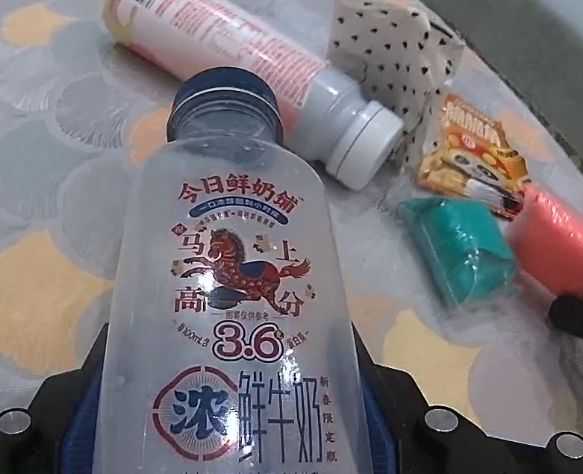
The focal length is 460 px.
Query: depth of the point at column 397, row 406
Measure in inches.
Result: 3.6 inches
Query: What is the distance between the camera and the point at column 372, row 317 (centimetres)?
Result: 17.8 centimetres
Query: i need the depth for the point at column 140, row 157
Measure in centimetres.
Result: 19.3 centimetres
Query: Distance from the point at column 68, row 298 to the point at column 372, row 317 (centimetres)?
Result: 11.4 centimetres
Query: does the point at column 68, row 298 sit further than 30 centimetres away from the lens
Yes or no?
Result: No
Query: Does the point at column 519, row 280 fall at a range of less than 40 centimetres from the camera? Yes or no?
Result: Yes
